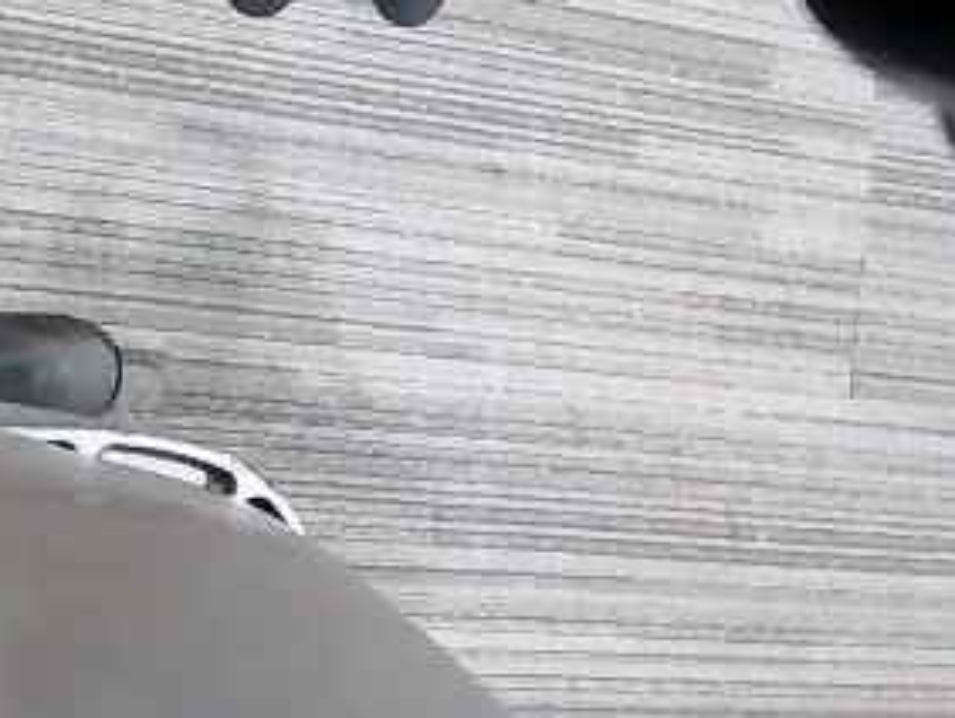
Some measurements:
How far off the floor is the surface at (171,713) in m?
0.491 m.

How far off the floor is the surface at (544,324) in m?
0.000 m.

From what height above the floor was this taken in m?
0.594 m.

